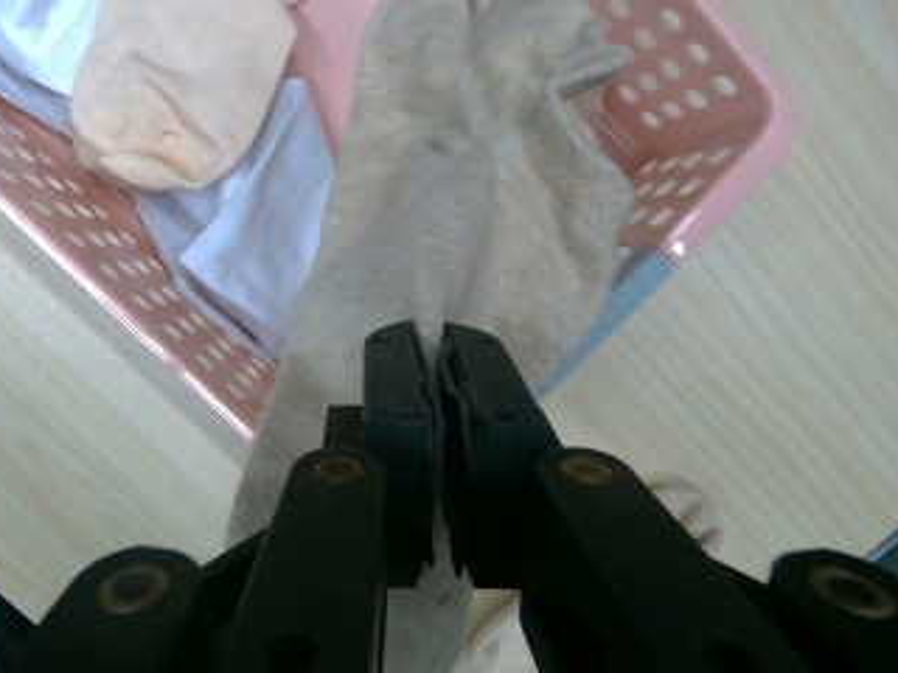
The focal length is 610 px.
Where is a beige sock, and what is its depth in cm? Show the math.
Pixel: (183, 63)
Endpoints: (74, 95), (270, 95)
Size in the image = 270 - 74 = 196 px
True size ~ 8.0 cm
Distance from the camera = focal length * true size / size in the image = 610 * 8.0 / 196 = 24.9 cm
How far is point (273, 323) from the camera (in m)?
0.257
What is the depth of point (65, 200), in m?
0.228
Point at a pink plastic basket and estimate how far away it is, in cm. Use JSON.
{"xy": [697, 119], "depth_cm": 23.4}
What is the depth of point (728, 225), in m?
0.289
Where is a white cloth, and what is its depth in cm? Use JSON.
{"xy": [35, 32], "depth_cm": 25.1}
